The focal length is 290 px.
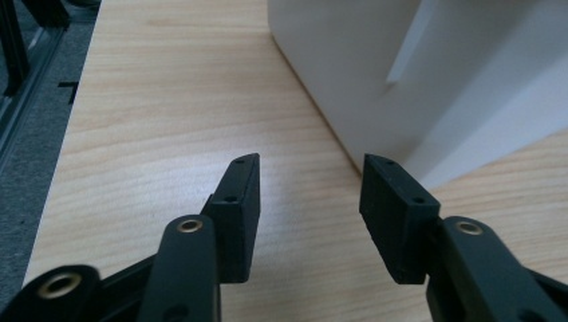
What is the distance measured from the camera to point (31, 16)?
3.770ft

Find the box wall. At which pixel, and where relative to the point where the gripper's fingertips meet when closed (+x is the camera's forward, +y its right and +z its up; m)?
(428, 74), offset (-0.031, 0.031, 0.032)

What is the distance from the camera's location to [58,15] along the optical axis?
110.3cm

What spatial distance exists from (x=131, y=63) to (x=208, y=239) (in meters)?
0.174

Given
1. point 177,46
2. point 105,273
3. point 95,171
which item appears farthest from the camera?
point 177,46

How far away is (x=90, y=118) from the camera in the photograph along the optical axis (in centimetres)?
16.9

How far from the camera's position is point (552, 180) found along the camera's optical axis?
0.554 ft

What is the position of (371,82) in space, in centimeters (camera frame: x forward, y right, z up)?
(10.9, 3.3, 2.9)

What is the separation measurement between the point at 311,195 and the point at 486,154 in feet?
0.295

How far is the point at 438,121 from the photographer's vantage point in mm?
105

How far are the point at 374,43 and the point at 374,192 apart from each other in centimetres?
4.9

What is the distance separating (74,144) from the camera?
0.160 metres

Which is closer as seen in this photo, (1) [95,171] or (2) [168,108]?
(1) [95,171]

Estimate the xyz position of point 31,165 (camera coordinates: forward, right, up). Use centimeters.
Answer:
(84.2, -73.8, -1.3)

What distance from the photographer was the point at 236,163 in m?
0.104

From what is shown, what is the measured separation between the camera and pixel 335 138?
174 millimetres

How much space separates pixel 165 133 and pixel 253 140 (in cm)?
5.1

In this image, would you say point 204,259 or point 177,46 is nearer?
point 204,259
